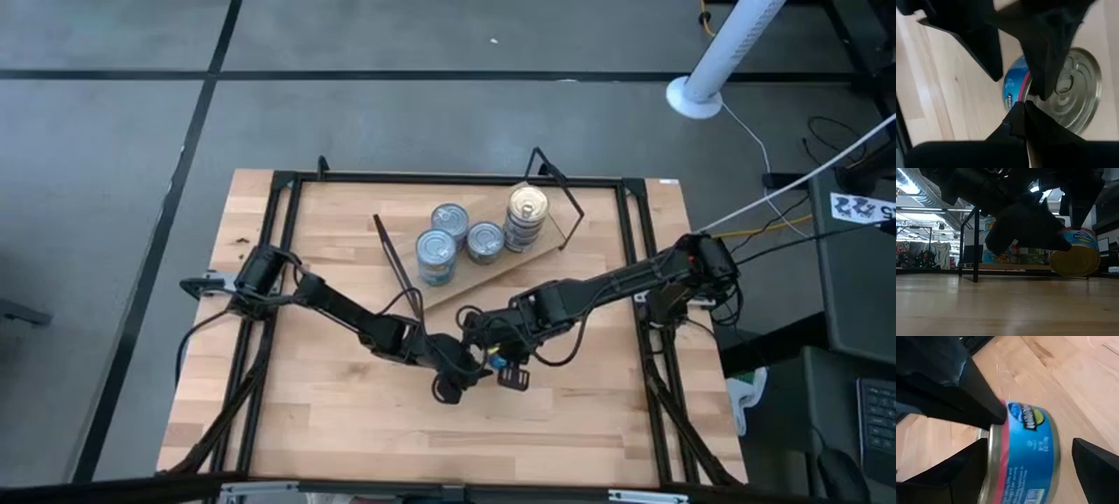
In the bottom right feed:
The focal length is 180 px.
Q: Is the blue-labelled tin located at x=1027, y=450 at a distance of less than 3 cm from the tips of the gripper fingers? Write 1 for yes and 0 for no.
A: 1
